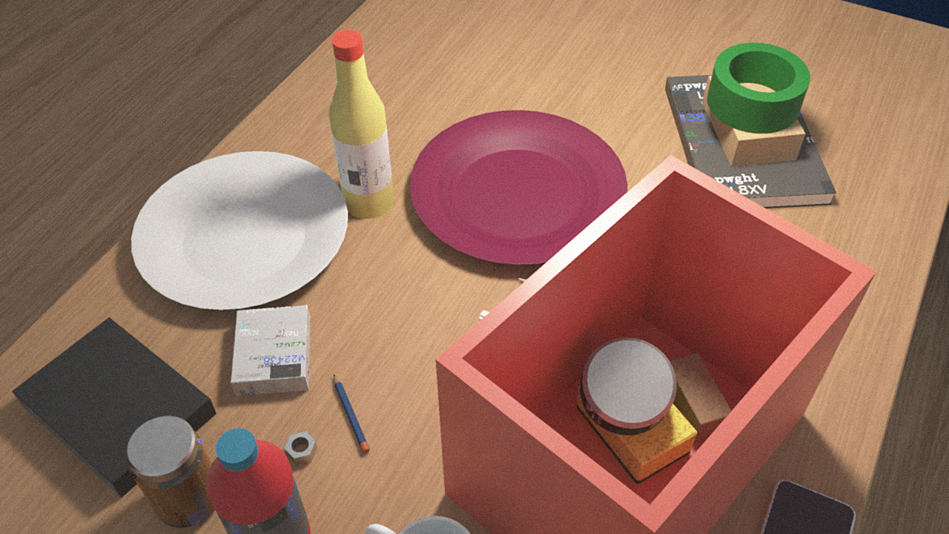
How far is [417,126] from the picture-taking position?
3.893 feet

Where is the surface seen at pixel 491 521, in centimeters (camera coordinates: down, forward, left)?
(22.3, 81.3, -1.5)

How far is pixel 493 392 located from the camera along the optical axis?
2.203 feet

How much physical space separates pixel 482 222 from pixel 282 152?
10.92 inches

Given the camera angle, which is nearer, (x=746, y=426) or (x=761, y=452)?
(x=746, y=426)

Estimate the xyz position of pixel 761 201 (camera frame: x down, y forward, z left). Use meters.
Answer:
(-0.077, 1.082, -0.335)

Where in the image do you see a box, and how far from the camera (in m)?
(698, 396), 0.879 m

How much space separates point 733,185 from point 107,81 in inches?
66.37

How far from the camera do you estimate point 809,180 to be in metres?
1.090

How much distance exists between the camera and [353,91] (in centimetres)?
95.7

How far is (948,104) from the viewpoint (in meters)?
1.206

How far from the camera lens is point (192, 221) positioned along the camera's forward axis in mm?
1077

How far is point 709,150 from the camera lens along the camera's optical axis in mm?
1124

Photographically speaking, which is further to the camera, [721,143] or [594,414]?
[721,143]

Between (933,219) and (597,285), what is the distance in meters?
0.494

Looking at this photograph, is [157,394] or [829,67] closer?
[157,394]

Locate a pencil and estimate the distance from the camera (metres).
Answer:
[351, 416], 0.904 metres

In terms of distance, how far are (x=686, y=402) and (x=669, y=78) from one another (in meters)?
0.505

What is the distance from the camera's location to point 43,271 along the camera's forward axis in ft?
6.065
